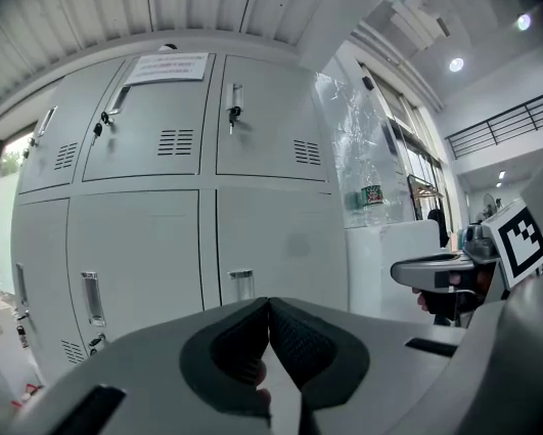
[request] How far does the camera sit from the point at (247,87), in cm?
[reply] 32.8 centimetres
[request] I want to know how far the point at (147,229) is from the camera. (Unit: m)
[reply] 0.219 metres
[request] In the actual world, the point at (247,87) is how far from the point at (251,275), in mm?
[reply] 444 millimetres
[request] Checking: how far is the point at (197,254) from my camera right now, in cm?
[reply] 24.2 centimetres
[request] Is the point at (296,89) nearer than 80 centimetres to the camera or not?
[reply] yes
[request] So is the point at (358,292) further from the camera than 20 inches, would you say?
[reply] no
